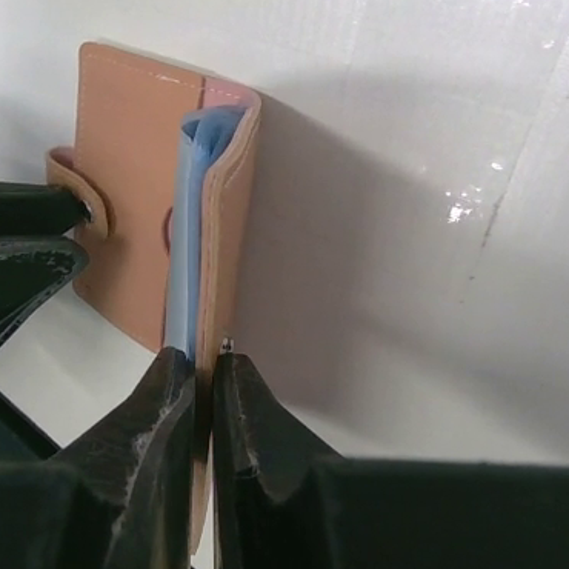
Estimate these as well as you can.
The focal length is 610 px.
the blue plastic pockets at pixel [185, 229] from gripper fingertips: 1.6 in
